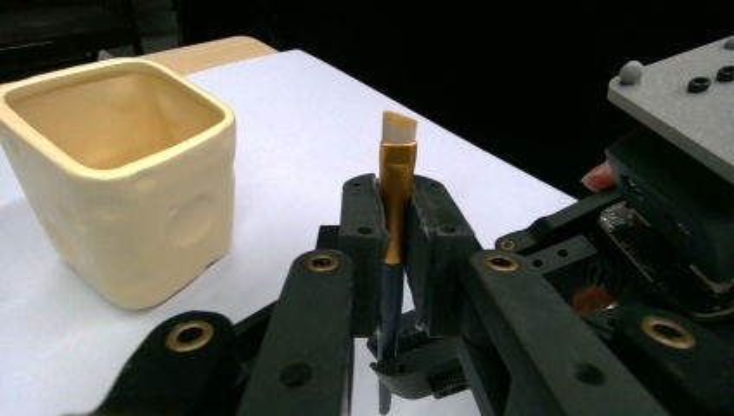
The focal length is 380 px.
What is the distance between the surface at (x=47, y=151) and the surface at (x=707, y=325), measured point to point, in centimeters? 23.2 centimeters
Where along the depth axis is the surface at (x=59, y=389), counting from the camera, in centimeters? 18.4 centimeters
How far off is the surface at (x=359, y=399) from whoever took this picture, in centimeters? 21.8 centimeters
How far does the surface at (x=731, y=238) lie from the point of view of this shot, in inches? 3.6 inches
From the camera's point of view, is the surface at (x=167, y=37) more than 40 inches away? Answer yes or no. Yes
